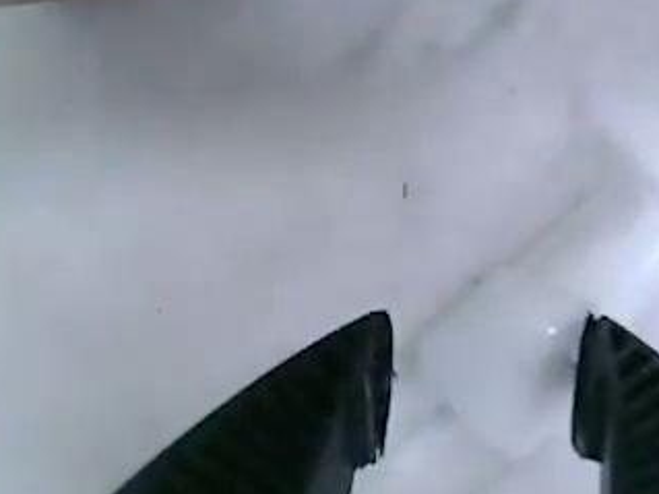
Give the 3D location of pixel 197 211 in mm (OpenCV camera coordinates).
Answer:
(-22, -6, 160)

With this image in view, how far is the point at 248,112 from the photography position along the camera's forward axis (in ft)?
0.500

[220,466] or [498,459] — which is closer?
[220,466]

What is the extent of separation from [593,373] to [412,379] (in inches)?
1.48

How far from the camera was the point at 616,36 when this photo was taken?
0.132 m

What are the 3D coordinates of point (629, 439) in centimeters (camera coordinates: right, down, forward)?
(3.6, 2.3, 10.8)

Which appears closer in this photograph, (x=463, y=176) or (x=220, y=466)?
(x=220, y=466)

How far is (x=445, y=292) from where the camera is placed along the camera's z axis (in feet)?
0.484

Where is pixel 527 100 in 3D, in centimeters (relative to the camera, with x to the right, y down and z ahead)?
(3.0, -2.2, 13.7)

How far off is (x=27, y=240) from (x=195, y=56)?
0.047 metres

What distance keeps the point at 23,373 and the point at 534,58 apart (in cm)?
10.8

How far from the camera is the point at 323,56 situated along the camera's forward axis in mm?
147

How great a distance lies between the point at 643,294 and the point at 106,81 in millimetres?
94

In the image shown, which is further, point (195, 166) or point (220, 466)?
point (195, 166)

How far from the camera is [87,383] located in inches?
6.88

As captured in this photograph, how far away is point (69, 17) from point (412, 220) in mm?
66

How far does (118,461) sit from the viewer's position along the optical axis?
0.579 feet

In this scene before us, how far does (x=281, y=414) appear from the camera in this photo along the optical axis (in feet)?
0.385

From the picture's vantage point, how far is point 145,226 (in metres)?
0.164

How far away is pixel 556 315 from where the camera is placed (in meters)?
0.142
